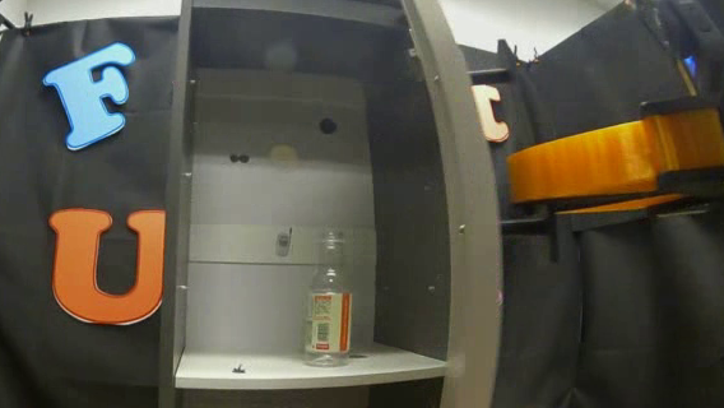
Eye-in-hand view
What's the z-distance of the spot at <272, 219> from the camera, in inches? Roughly is fine. Reply in plain English.
Along the camera's viewing axis, the spot at <272, 219> is 27 inches out.
Is the spot at <297, 205> less than 40 inches away from where the picture was taken?
yes
Camera distance of the spot at <361, 406>, in inches? Roughly is fine. Reply in plain English.
The spot at <361, 406> appears at a camera distance of 26 inches.
Which is nearest the camera out of the spot at <84, 87> and the spot at <291, 29>? Reply in plain English.
Looking at the spot at <84, 87> and the spot at <291, 29>, what sits nearer the lens is the spot at <291, 29>.
